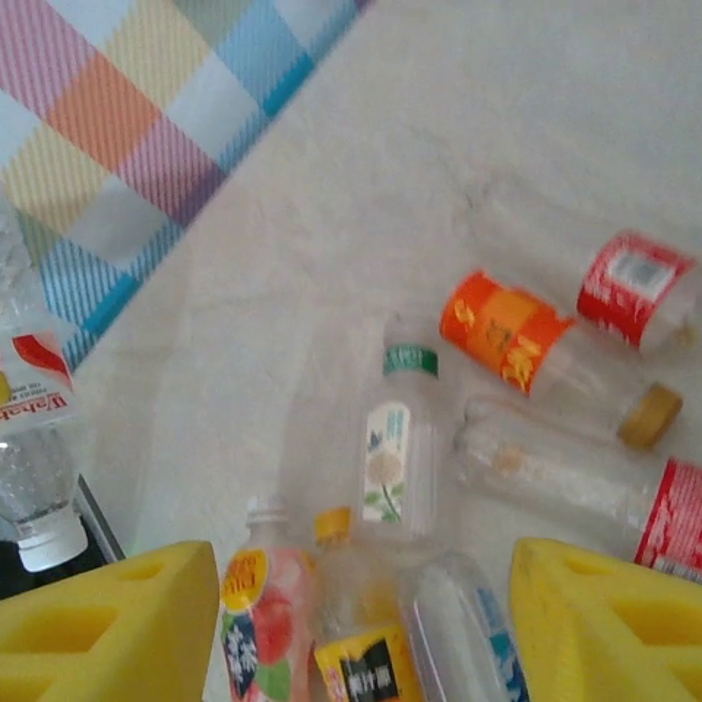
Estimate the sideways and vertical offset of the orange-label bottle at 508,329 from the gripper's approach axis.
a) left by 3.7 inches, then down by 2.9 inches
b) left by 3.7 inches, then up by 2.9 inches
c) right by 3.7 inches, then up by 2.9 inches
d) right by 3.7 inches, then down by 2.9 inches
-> d
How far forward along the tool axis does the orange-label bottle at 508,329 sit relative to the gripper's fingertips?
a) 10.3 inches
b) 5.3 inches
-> a
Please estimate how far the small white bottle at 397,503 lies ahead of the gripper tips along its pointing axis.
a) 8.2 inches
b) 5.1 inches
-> a
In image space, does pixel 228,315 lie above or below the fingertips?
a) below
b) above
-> b
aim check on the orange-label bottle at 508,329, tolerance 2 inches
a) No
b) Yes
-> a
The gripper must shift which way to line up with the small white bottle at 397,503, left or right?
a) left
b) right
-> b
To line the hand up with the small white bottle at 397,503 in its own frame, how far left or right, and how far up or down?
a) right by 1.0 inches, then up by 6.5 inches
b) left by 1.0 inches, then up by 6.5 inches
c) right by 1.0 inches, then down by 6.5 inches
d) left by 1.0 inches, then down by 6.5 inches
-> c
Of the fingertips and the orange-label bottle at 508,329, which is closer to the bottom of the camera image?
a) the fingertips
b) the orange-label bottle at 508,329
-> a
